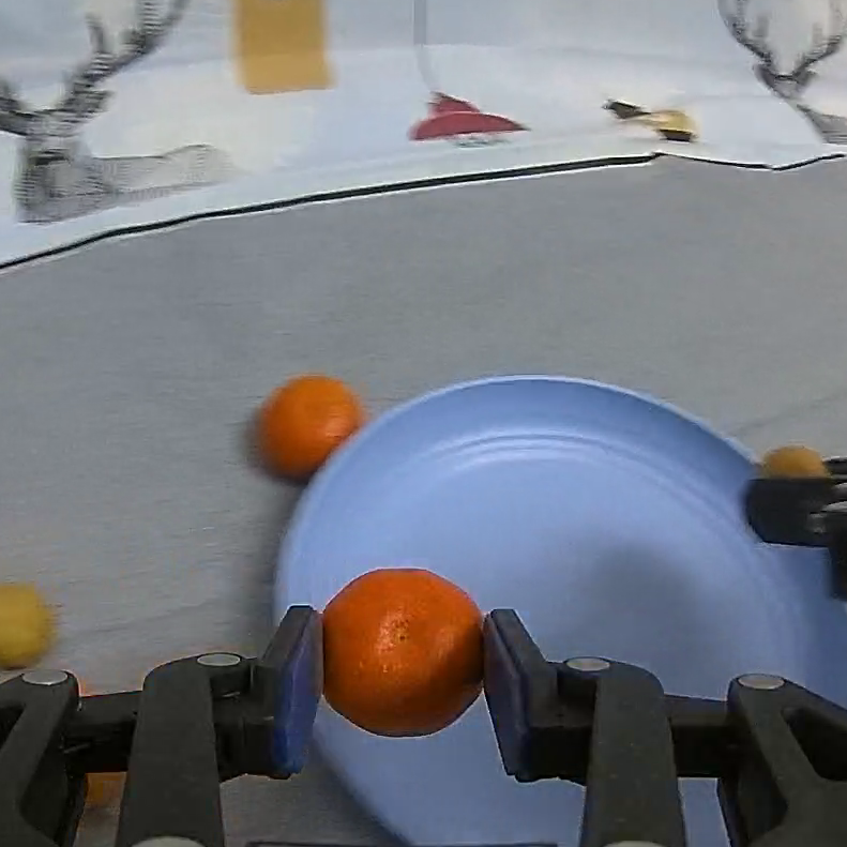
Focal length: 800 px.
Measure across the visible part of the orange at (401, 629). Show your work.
Physical size ≈ 3.4 cm
Endpoints: (401, 569), (401, 737)
Size in the image = 737 - 569 = 168 px
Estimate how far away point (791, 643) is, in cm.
25.9
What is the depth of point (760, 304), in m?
0.40
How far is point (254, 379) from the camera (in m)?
0.32
